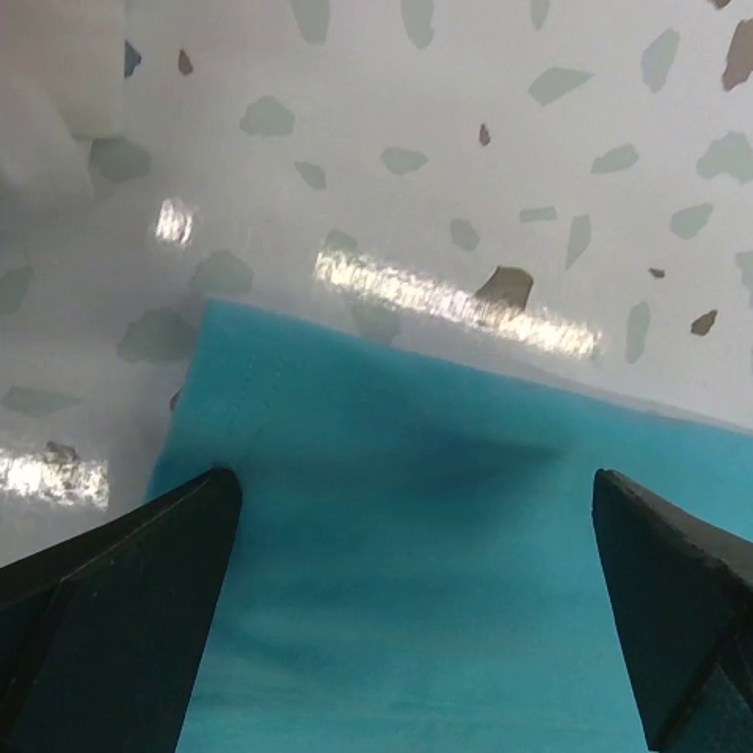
Q: Would you say the turquoise cloth at (413, 607) is less than 3.1 centimetres from the gripper's fingertips?
A: no
